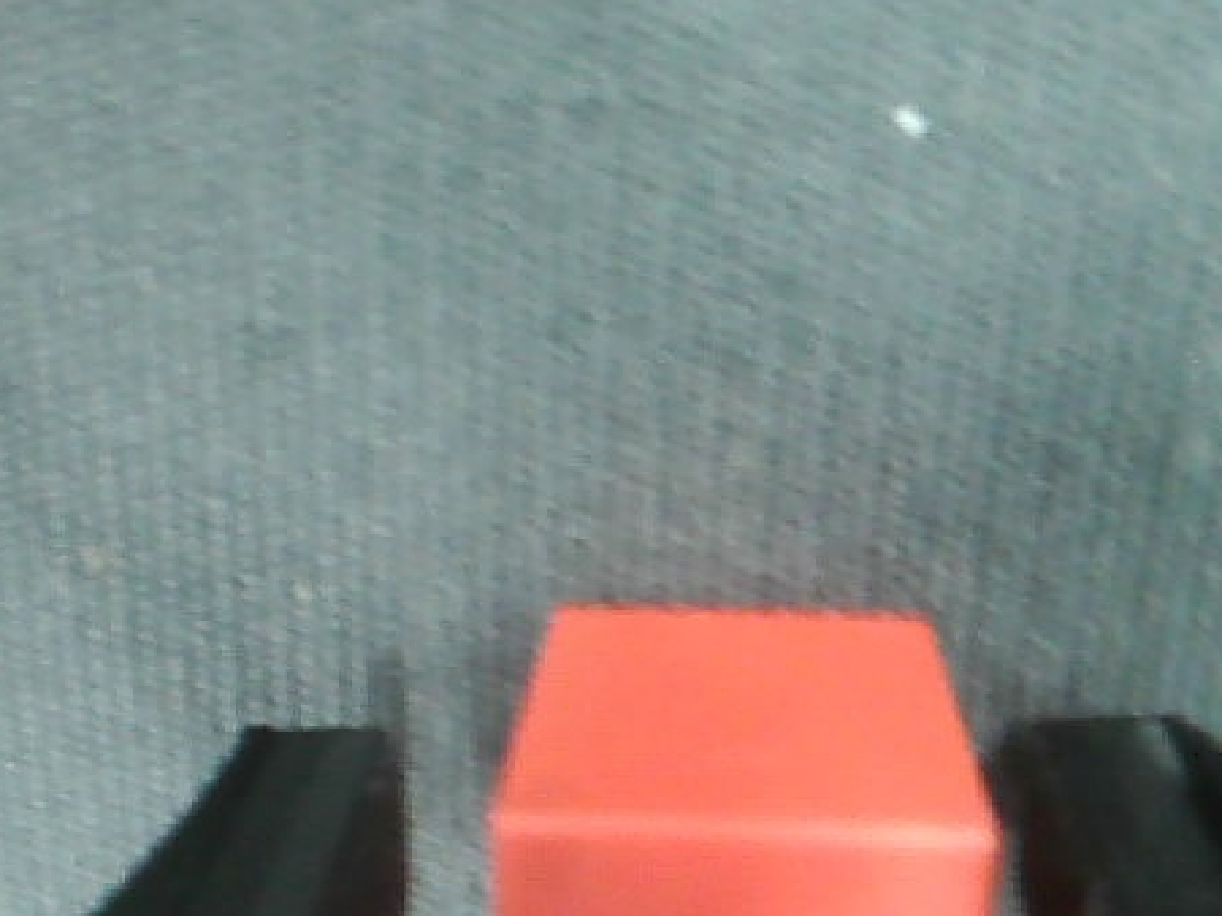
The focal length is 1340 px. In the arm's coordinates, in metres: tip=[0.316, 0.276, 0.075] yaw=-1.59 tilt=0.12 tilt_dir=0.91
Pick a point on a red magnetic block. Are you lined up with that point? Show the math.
Red magnetic block: pixel (749, 838)
Spot straight below the gripper: (701, 781)
Error right in the image ≈ 0.005 m
Error up in the image ≈ 0.013 m (measured in the arm's xy plane; from this camera angle, the point appears below the landing spot)
Image right, in the arm's axes = (cos(yaw), sin(yaw)) = (cos(-1.59), sin(-1.59)) = (-0.019, -1.000)
Image up, in the arm's axes = (-sin(yaw), cos(yaw)) = (1.000, -0.019)
Move = error right × image right + error up × image up = 0.005 × (-0.019, -1.000) + 0.013 × (1.000, -0.019) = (0.013, -0.005) m
Target = tip + move = (0.316, 0.276) + (0.013, -0.005) = (0.329, 0.271) m
Distance to move = √(0.013² + (-0.005)²) = 0.014 m
Lined up (within 0.02 m)? 0.014 < 0.02, so yes
